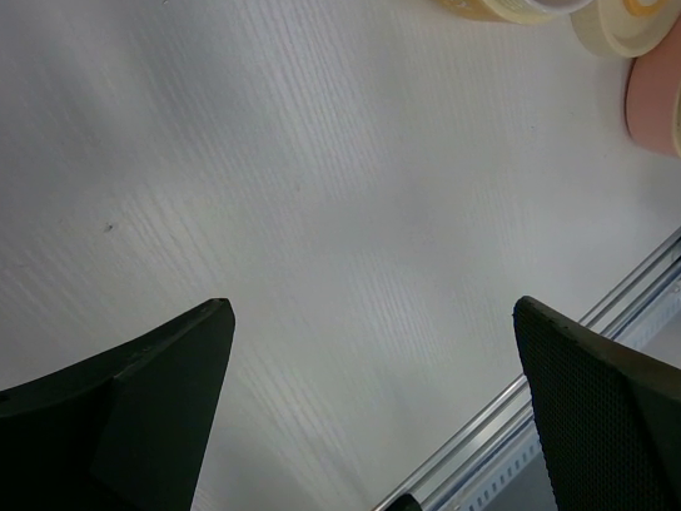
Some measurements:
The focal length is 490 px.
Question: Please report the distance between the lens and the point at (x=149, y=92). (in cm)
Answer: about 19.5 centimetres

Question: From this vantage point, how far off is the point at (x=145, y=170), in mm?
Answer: about 205 millimetres

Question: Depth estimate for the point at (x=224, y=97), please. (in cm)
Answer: about 21.1 centimetres

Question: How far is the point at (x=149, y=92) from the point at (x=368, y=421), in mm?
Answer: about 252 millimetres

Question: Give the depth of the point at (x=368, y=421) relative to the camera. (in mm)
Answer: about 342 millimetres

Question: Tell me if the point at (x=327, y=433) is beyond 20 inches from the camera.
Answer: no

